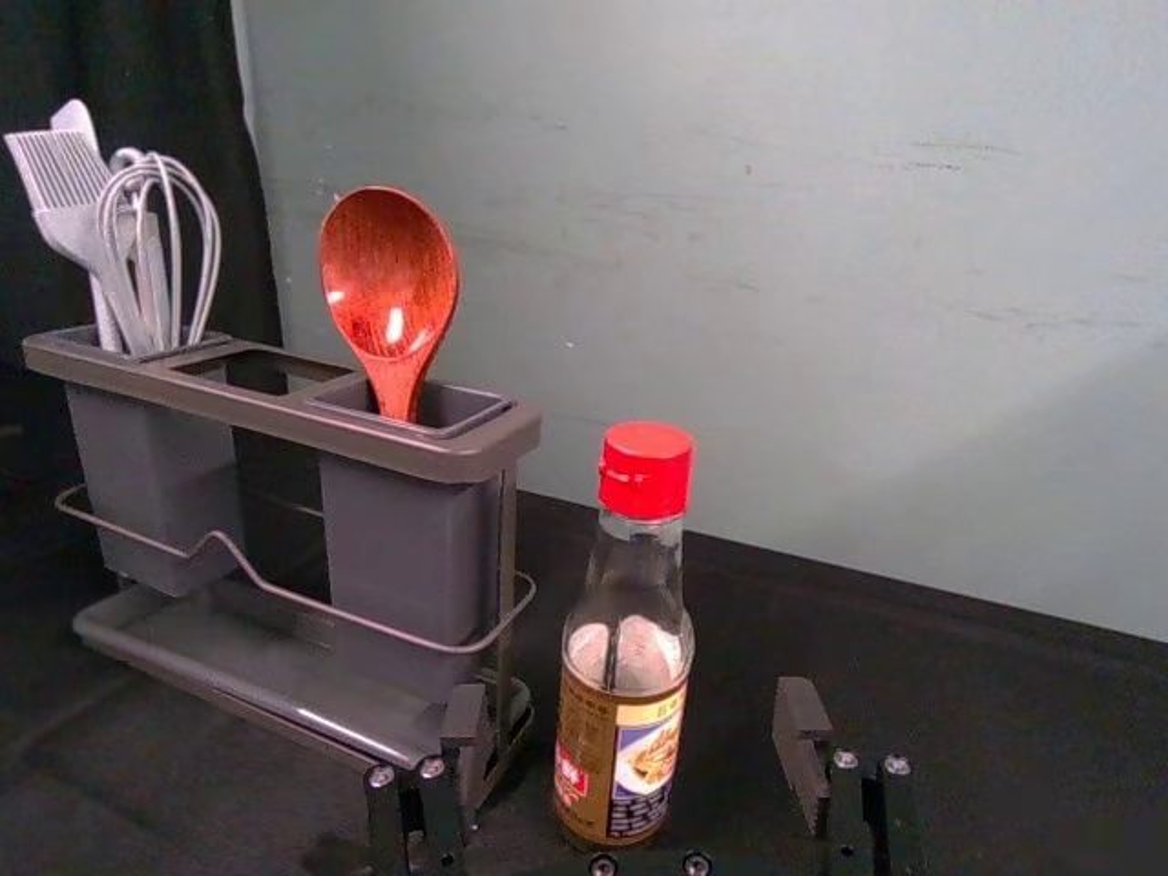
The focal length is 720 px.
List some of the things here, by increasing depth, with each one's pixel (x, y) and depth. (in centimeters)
- glass bottle with red cap: [628, 654]; 24.0 cm
- gray utensil holder: [420, 533]; 26.2 cm
- red wooden spoon: [389, 265]; 29.4 cm
- white pastry brush: [62, 176]; 29.9 cm
- white whisk: [152, 300]; 32.8 cm

